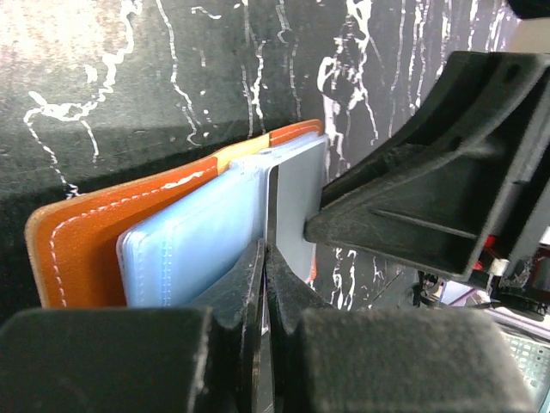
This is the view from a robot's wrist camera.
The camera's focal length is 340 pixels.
true distance the spot at pixel 308,25 to the spot at pixel 254,41 (centimetres) ... 4.1
sensor-to-spot at pixel 236,176 distance (centimetres) ... 11.4
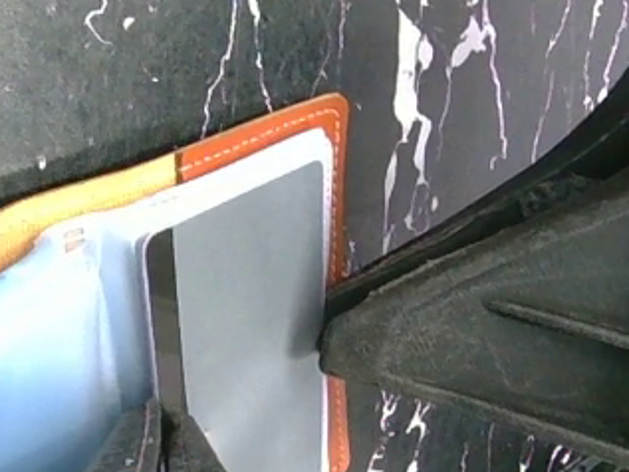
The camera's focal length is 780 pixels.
true distance the spot at pixel 298,199 to the spot at pixel 223,359 (centimetres) ... 3.7
sensor-to-spot at pixel 298,199 distance (centimetres) ... 16.4
